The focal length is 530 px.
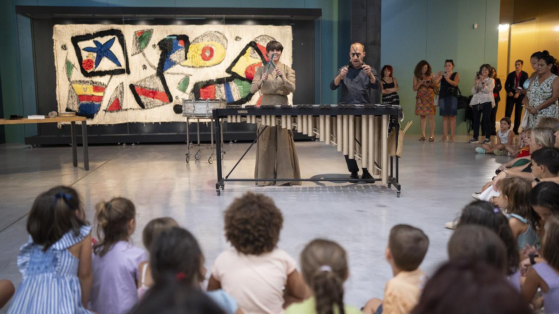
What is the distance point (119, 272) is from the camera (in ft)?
8.86

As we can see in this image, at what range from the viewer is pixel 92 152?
419 inches

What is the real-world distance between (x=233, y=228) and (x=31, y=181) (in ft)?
19.2

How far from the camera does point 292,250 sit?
13.5ft

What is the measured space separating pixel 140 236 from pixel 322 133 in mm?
2419

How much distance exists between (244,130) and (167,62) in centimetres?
230

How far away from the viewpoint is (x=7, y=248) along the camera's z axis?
4336 millimetres

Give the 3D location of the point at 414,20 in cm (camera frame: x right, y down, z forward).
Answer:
(340, -343, 1336)

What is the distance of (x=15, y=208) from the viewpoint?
5707 mm

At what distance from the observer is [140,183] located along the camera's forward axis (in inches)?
278

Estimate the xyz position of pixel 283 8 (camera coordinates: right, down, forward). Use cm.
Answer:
(10, -331, 1181)

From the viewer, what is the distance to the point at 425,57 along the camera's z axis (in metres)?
13.5

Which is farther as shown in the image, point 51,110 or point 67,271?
point 51,110

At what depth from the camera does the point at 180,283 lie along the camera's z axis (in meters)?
1.09

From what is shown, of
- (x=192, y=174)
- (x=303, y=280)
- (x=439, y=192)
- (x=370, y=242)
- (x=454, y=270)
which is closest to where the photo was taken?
(x=454, y=270)

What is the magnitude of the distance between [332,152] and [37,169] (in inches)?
205

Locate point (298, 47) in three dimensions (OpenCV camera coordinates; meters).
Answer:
(0.45, -2.55, 12.30)

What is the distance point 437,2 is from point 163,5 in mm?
6799

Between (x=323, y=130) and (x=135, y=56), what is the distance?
716 centimetres

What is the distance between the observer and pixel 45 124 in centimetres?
1188

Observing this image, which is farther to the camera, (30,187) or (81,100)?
(81,100)

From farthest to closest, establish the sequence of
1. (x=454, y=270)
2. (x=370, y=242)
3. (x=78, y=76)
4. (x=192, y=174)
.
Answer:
(x=78, y=76) → (x=192, y=174) → (x=370, y=242) → (x=454, y=270)

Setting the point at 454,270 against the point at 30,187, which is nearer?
the point at 454,270
